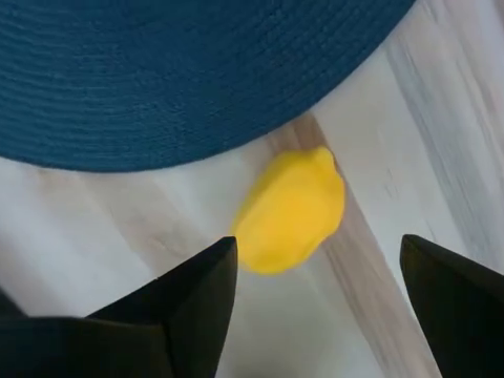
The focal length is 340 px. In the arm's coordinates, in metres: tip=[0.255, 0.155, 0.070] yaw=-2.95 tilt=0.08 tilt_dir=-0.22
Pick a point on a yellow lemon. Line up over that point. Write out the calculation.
Yellow lemon: at (292, 213)
Going straight down, the gripper lands at: (318, 209)
Error right in the picture ≈ -0.010 m
Error up in the picture ≈ -0.001 m
Picture right, in the arm's axes = (cos(yaw), sin(yaw)) = (cos(-2.95), sin(-2.95)) = (-0.982, -0.190)
Picture up, in the arm's axes = (-sin(yaw), cos(yaw)) = (0.190, -0.982)
Move = error right · picture right + error up · picture up = -0.010 · (-0.982, -0.190) + (-0.001) · (0.190, -0.982) = (0.010, 0.003) m
New position = tip + move = (0.255, 0.155) + (0.010, 0.003) = (0.265, 0.158) m
Distance to move = √(0.010² + 0.003²) = 0.010 m
Lined up to begin with (within 0.02 m)? 0.010 < 0.02, so yes
